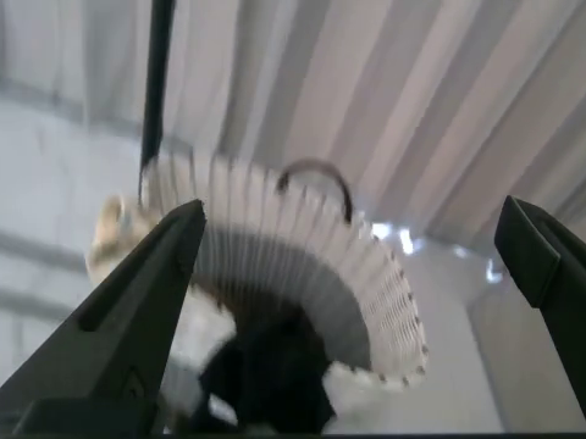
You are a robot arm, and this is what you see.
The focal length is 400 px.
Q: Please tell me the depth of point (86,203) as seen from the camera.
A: 1183 millimeters
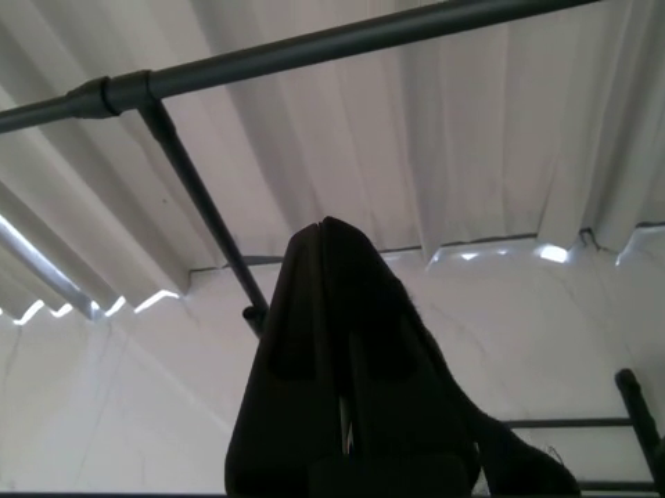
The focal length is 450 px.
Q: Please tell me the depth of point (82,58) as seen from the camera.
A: 1061 millimeters
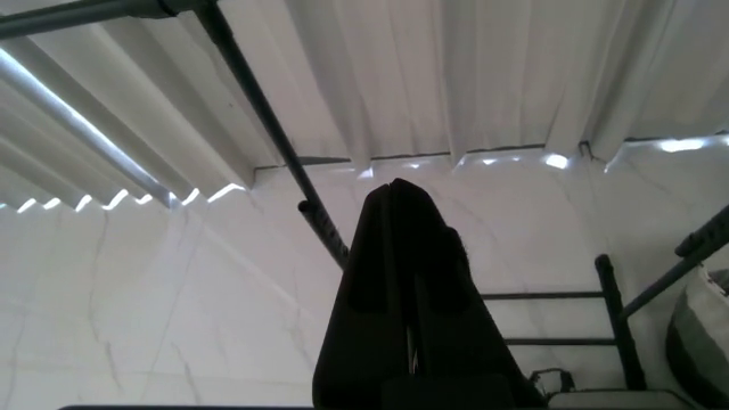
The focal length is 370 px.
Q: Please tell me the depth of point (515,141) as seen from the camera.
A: 1479 millimeters
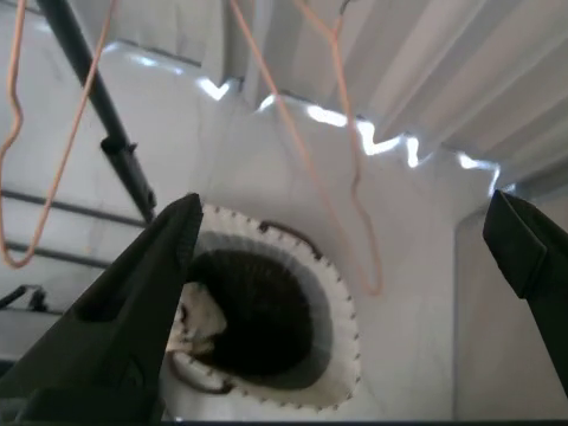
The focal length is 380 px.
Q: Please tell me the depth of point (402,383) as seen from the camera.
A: 1225 millimeters
